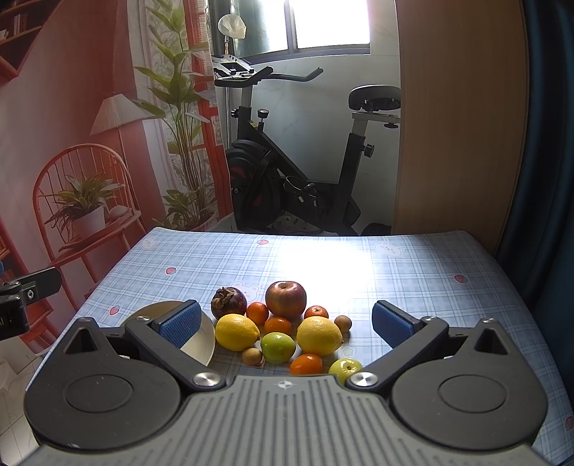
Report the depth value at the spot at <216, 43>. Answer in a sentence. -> It's about 1421 mm away.
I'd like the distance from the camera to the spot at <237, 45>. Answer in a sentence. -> I'd estimate 1456 mm.
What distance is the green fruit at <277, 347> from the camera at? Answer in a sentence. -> Its depth is about 316 mm.
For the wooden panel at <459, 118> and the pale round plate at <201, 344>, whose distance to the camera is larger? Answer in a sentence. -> The more distant is the wooden panel.
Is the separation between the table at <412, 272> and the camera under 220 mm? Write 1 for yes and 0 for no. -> 0
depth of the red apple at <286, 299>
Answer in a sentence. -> The camera is 398 mm from the red apple at <286, 299>.
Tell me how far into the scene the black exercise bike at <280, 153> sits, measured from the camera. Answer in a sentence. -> The depth is 1208 mm.
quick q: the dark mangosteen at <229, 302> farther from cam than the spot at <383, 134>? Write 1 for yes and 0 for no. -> 0
